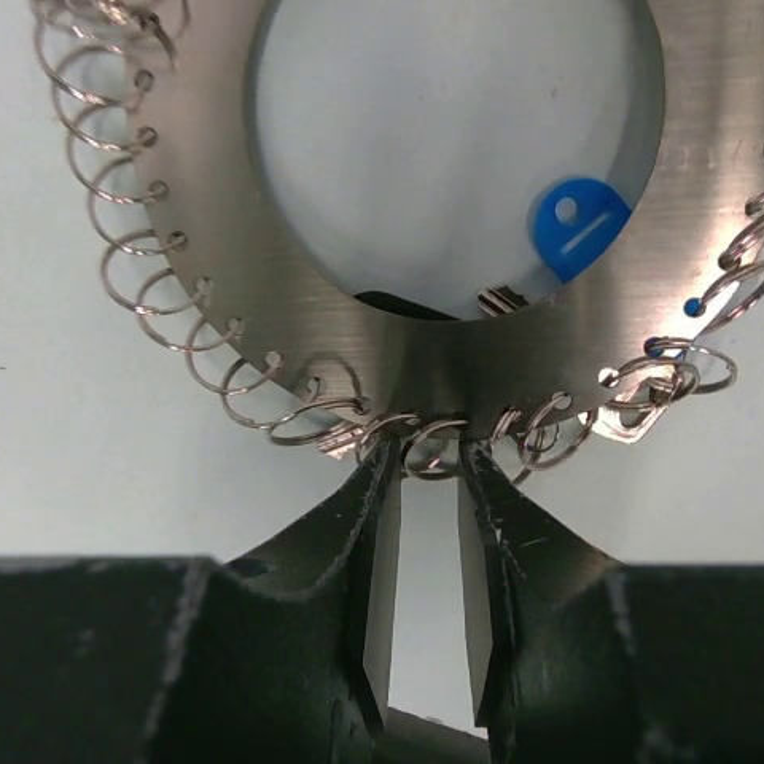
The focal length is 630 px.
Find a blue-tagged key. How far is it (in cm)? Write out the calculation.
Location: (580, 218)
Edge pixels: (541, 257), (610, 188)
Apparent size = sqrt((610 - 541)^2 + (257 - 188)^2) = 98 px
Physical size ≈ 2.1 cm
Depth = focal length * physical size / apparent size = 630 * 2.1 / 98 = 13.5 cm
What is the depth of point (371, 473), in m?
0.119
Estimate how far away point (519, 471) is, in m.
0.154
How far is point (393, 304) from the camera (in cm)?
14.6
